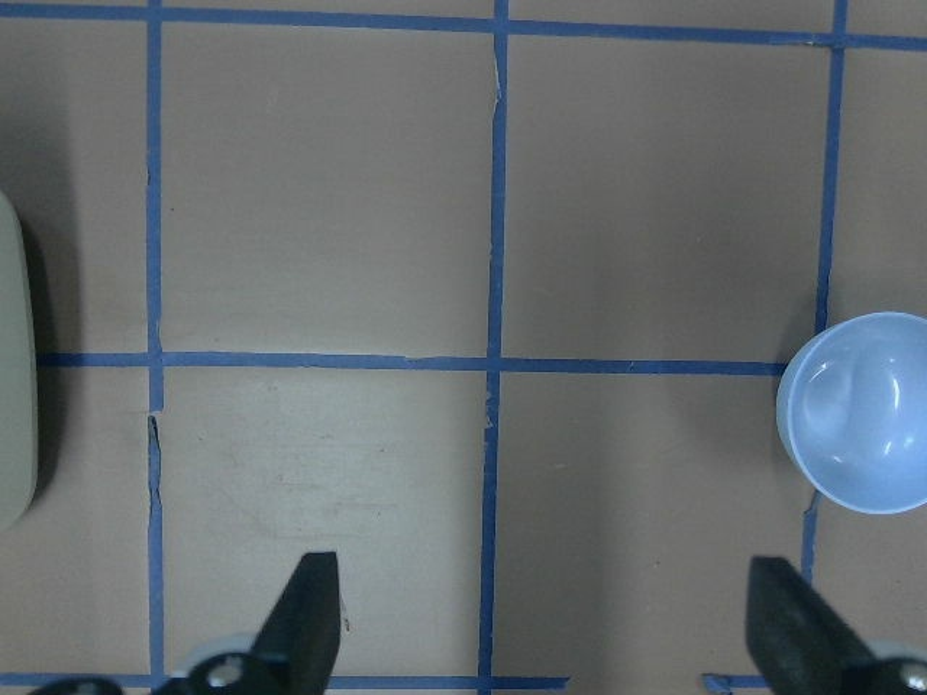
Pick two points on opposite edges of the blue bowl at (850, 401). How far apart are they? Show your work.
Real size ≈ 12.7 cm
Opposite edges: (851, 319), (851, 508)
Apparent size = 508 − 319 = 189 px
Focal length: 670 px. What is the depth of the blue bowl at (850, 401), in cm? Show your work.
Distance from the camera = focal length × real size ÷ apparent size = 670 × 12.7 ÷ 189 = 45.0 cm
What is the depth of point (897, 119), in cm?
48.2
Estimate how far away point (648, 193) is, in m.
0.482
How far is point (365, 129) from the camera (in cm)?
47.3
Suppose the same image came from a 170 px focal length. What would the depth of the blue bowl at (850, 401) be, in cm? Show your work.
Distance from the camera = focal length × real size ÷ apparent size = 170 × 12.7 ÷ 189 = 11.4 cm
